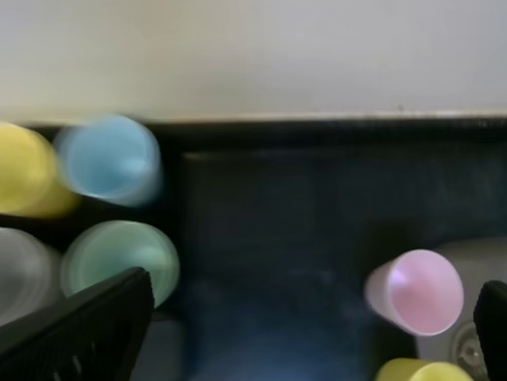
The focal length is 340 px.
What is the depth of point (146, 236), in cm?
30.9
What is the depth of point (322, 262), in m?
0.410
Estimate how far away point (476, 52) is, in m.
0.304
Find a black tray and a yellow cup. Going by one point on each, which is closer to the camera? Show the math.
Black tray: at (300, 200), depth: about 43.1 cm
Yellow cup: at (14, 186), depth: about 29.9 cm
Compare the depths: 29.9 < 43.1
Closer: yellow cup
